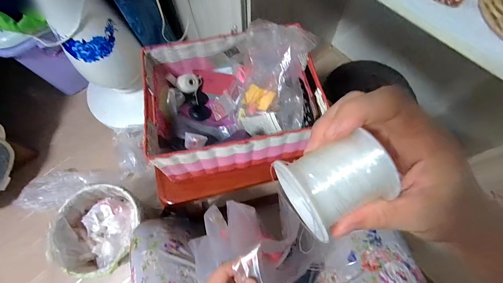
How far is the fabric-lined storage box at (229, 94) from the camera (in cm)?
55.3
